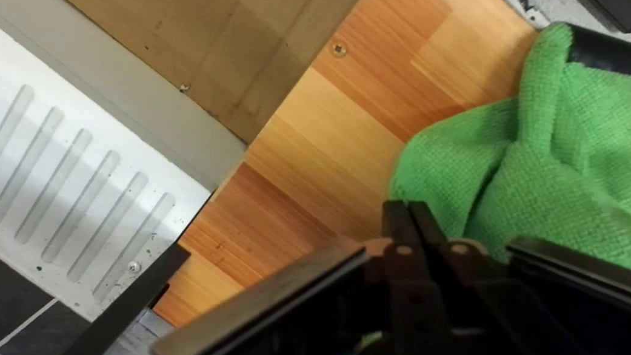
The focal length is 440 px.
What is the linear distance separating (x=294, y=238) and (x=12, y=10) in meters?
0.210

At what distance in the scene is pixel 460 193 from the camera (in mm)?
187

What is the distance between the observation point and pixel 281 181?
0.791ft

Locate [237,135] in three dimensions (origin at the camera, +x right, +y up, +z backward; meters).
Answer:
(-0.060, 0.032, -0.349)

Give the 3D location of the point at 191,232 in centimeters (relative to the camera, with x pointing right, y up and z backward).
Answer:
(-7.0, -3.1, -25.6)

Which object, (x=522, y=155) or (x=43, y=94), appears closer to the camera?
(x=522, y=155)

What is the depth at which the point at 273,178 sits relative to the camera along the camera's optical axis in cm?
24.1

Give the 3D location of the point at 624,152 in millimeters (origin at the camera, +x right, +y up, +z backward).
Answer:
(143, 12, -200)

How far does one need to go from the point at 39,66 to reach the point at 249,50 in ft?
0.429

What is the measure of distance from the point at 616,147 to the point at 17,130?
0.307 meters

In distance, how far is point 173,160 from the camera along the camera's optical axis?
0.250m

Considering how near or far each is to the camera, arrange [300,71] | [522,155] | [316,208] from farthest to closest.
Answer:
1. [300,71]
2. [316,208]
3. [522,155]

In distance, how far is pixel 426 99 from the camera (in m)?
0.217

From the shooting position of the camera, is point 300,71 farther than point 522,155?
Yes

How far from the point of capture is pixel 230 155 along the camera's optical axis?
1.043 ft

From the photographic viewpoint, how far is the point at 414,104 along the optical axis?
21.8 centimetres

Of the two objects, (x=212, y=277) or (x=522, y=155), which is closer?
(x=522, y=155)

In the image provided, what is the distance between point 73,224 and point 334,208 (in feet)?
0.495

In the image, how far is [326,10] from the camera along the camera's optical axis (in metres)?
0.297

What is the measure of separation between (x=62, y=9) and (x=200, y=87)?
105 millimetres

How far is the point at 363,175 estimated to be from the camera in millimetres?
233

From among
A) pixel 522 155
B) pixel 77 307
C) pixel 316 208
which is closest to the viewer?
pixel 522 155
